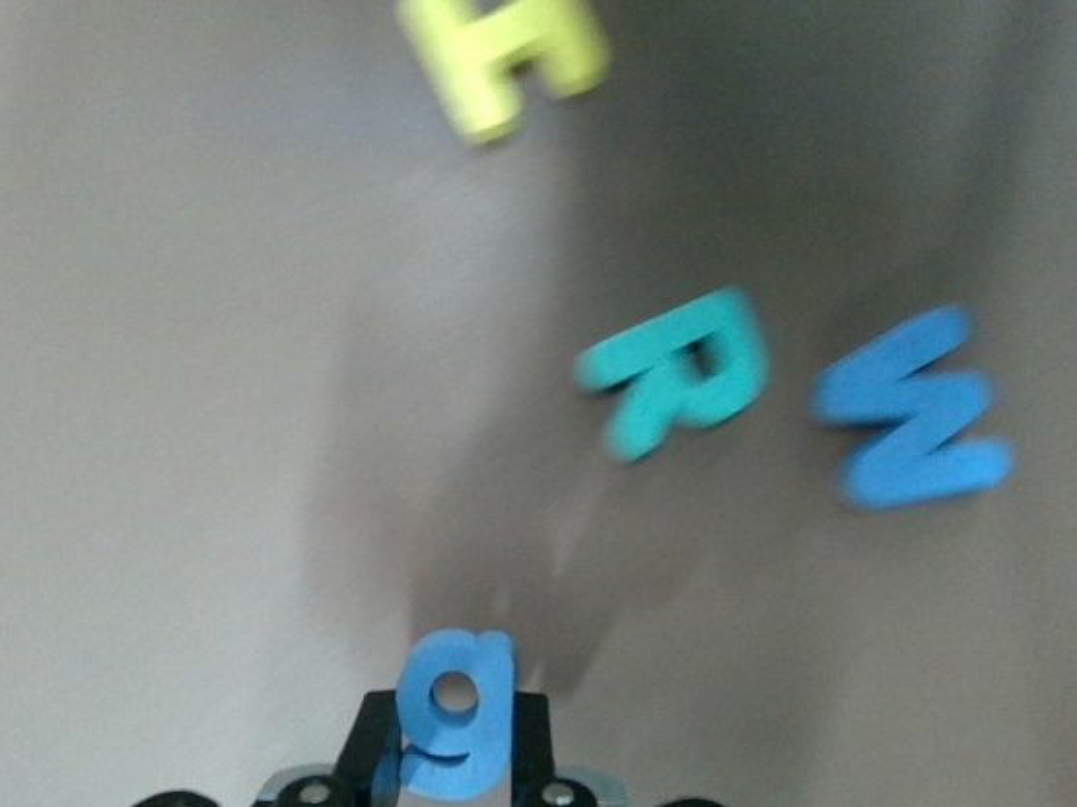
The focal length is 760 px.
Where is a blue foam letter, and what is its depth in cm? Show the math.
Location: (912, 465)
Endpoints: (882, 337), (934, 496)
Apparent size = sqrt((934 - 882)^2 + (496 - 337)^2) = 167 px
True size ≈ 3.6 cm
Depth = focal length * true size / apparent size = 760 * 3.6 / 167 = 16.4 cm
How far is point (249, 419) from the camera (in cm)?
17.0
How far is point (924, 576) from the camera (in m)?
0.17
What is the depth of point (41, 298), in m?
0.17
